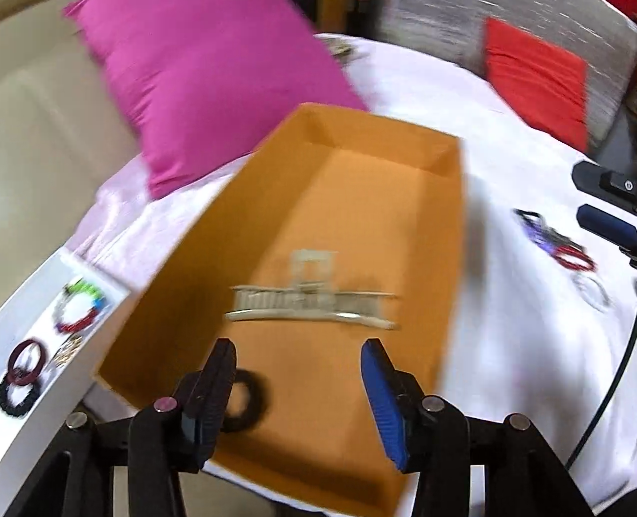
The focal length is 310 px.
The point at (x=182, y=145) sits 30 centimetres from the camera.
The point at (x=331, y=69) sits 43 centimetres from the camera.
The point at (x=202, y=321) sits 22 centimetres from the camera.
